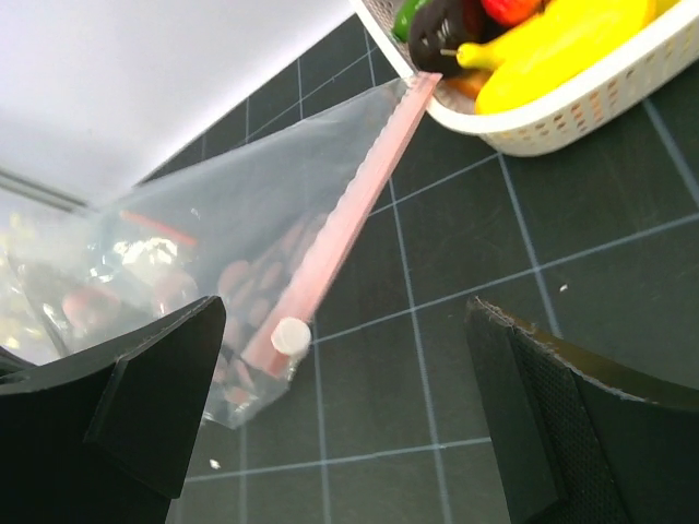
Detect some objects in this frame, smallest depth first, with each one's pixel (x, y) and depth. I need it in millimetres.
- white plastic basket: [667, 46], 243 mm
- yellow banana: [531, 60], 276 mm

